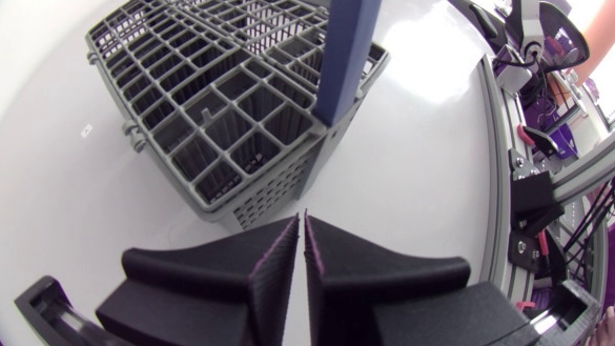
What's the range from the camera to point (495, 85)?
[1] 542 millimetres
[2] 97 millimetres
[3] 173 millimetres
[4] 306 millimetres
[4]
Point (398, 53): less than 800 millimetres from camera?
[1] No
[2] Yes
[2]
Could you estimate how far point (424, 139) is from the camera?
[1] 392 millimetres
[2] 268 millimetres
[2]
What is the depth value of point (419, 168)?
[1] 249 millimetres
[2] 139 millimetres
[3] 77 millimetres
[1]
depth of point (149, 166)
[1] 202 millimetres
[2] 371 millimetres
[1]
